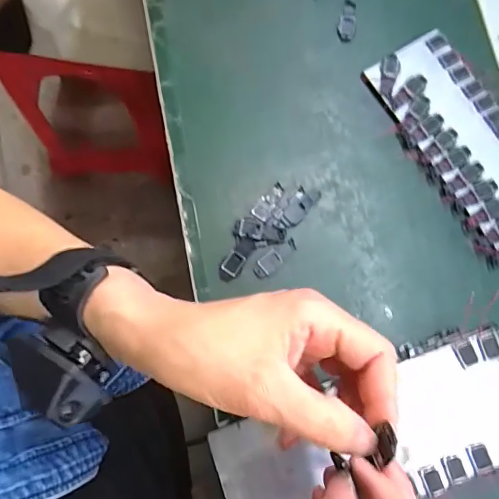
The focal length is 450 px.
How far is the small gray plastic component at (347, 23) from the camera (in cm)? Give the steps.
Opposite edges: (346, 0), (346, 42)
Actual span ≈ 4.0 cm
Span in the image = 42 - 0 = 42 px
Distance from the camera = focal length × actual span / span in the image = 450 × 4.0 / 42 = 42.9 cm
